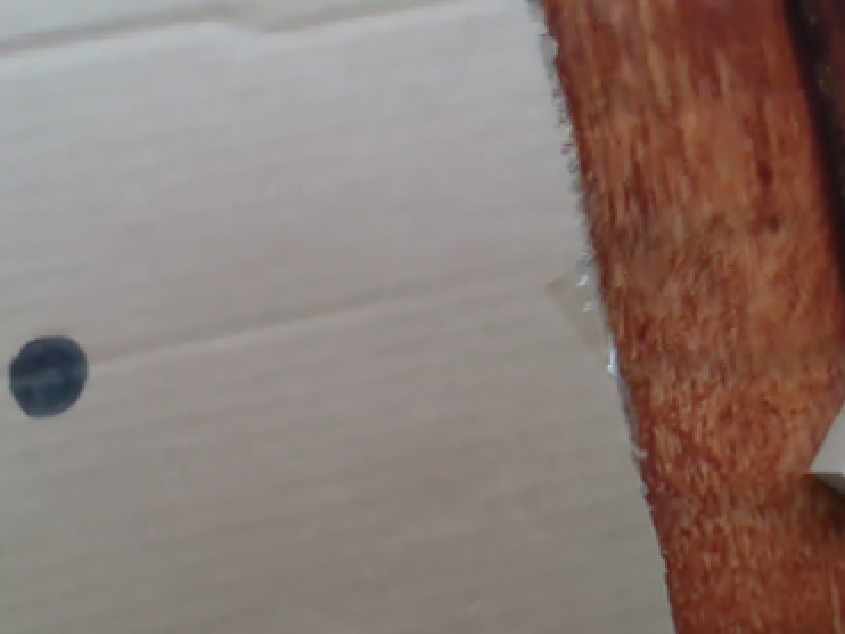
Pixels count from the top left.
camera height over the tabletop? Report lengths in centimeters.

29.4 cm.

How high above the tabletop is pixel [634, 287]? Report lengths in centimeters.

0.0 cm.

